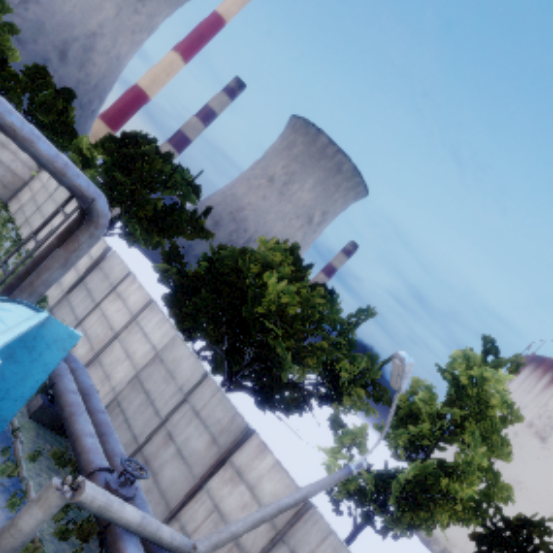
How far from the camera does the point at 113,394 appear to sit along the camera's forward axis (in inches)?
801

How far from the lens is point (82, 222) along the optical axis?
1751 cm

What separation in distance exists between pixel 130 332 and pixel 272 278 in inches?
216

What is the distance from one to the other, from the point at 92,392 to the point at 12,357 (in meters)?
4.12

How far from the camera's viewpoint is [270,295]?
21016mm

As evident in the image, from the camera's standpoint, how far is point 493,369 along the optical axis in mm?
18543

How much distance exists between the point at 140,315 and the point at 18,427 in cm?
821

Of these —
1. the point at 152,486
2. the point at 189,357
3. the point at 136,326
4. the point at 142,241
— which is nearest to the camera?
the point at 152,486

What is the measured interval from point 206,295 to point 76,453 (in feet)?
33.9

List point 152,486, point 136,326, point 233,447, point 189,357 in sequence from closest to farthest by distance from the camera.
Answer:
point 233,447 < point 152,486 < point 189,357 < point 136,326

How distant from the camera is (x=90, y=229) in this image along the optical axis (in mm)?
16799

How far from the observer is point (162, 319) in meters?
21.5

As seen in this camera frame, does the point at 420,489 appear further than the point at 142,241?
No

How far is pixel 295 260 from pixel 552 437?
64967mm

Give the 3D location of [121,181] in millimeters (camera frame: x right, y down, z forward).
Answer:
(-8310, -5065, 35001)

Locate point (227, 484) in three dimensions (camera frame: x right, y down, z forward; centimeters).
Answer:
(-112, 505, 1491)

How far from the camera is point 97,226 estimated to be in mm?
16819

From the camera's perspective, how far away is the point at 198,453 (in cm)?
1607

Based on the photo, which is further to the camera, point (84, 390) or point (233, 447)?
point (84, 390)

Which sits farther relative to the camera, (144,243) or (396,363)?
(144,243)

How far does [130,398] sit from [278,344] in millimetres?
4983

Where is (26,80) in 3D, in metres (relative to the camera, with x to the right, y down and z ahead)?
(-16.12, -12.64, 42.76)

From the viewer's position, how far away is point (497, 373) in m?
18.7
